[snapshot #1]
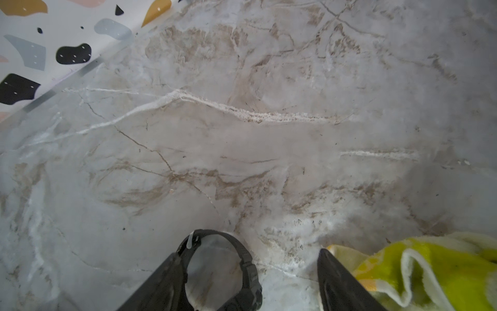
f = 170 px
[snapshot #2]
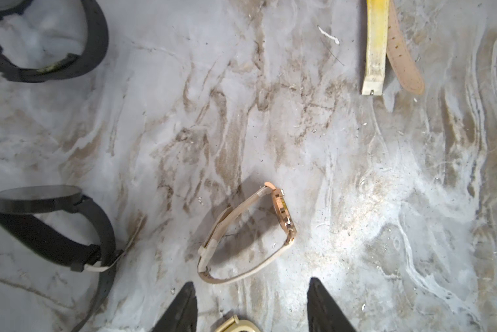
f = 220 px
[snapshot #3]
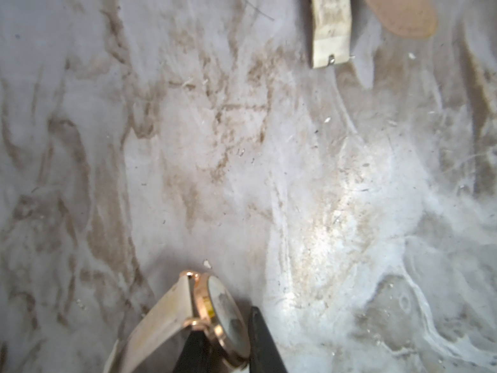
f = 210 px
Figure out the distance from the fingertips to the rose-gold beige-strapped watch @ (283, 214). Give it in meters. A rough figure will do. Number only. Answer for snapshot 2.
0.05

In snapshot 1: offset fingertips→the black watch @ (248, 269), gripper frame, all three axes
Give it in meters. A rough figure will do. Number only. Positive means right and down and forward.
(+0.00, +0.05, +0.03)

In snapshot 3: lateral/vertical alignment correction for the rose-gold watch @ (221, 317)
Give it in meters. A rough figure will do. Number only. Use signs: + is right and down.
(+0.00, -0.02)

